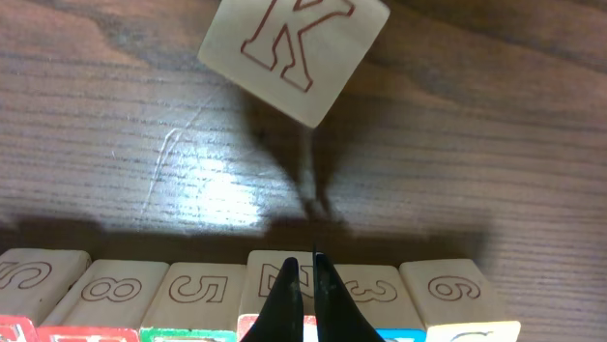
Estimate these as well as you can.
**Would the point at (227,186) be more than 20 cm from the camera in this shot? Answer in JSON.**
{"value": false}

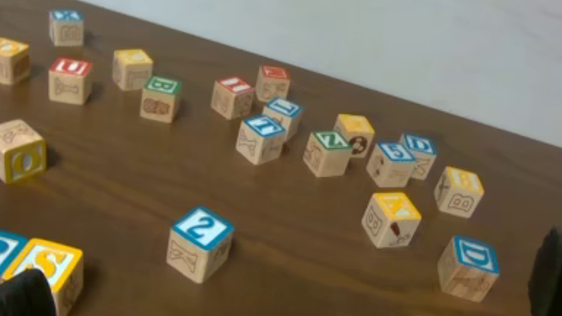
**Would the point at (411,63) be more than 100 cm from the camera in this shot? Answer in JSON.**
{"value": false}

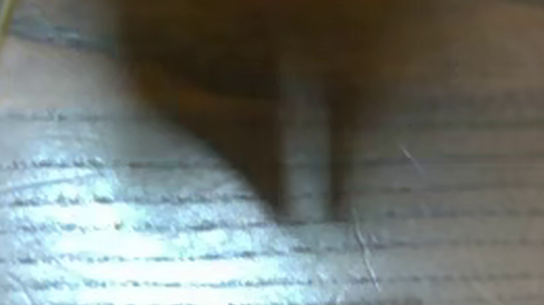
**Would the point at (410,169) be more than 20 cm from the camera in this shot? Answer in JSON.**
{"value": false}

